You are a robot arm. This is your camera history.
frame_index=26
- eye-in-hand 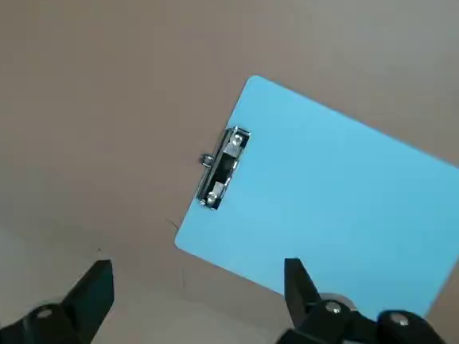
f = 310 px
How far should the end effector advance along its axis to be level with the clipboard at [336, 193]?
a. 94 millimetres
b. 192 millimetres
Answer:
b. 192 millimetres
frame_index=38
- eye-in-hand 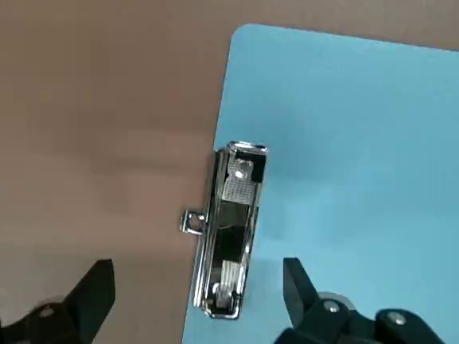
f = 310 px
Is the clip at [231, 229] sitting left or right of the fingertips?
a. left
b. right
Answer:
b. right
